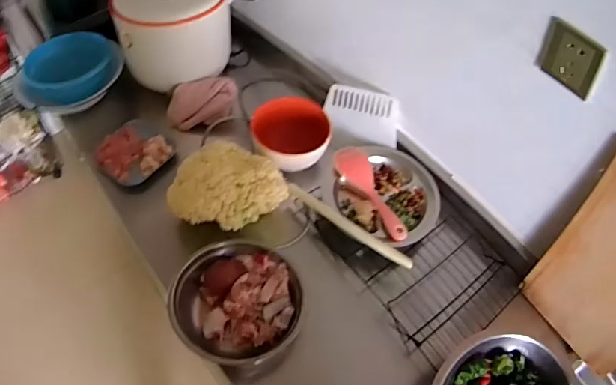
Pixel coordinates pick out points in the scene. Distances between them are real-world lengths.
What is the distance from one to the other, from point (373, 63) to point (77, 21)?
68.1cm

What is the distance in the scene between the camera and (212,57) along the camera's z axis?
0.92m

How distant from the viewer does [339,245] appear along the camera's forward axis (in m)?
0.81

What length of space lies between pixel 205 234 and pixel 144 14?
1.485 feet

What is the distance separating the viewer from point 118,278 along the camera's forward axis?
1.54 meters

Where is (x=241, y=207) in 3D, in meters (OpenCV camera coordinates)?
(-0.102, 0.024, 0.709)

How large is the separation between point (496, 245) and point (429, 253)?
0.13 meters

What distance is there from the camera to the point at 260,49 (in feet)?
3.63

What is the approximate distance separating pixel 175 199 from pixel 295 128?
0.27 metres

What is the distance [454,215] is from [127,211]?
2.056 feet

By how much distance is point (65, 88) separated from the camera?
2.893 ft

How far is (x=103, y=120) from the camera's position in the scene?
3.211 ft

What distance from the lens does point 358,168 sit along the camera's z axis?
0.86 metres

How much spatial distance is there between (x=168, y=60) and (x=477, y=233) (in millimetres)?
693

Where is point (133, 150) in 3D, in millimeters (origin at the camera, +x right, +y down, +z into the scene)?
(-341, -81, 854)

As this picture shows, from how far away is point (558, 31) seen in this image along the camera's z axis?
545 mm

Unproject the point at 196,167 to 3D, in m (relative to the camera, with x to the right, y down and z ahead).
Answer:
(-0.184, -0.041, 0.745)

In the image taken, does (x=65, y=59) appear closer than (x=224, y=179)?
No

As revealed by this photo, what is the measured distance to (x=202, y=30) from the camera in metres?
0.86
